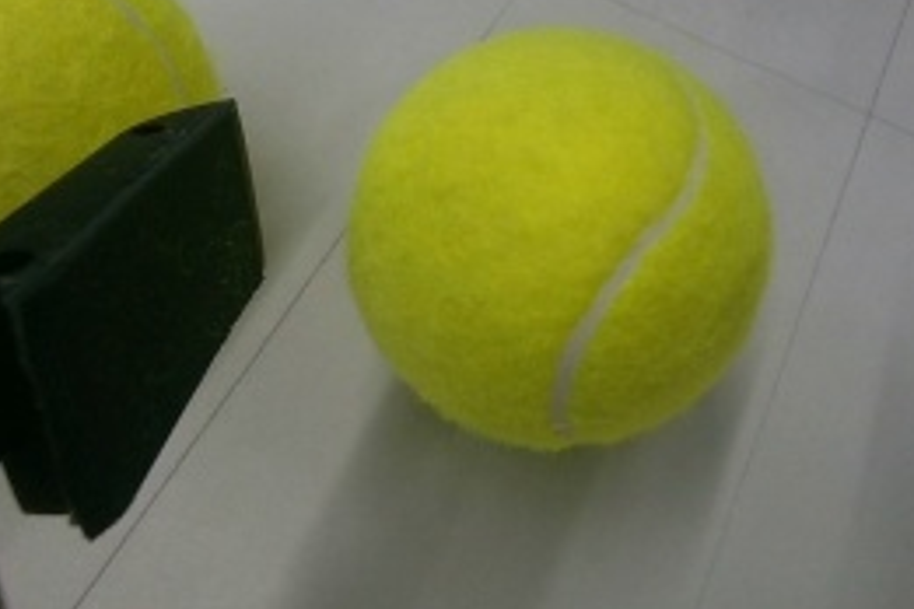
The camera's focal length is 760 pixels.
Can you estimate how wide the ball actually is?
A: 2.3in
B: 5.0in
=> A
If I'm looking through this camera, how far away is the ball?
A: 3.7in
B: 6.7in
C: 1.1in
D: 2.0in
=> A
